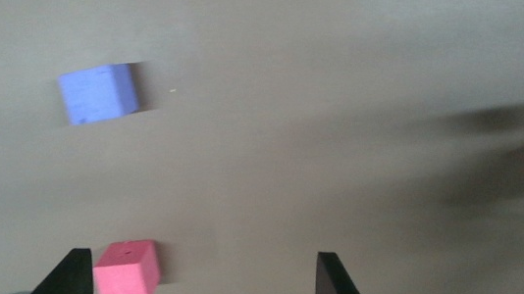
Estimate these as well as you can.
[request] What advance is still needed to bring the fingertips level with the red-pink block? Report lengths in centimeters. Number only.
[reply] 28.9
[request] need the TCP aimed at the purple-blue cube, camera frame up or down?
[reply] up
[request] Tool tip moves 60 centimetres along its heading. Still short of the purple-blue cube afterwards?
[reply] no
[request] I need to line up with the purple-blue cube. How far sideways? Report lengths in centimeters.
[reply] left 13.5
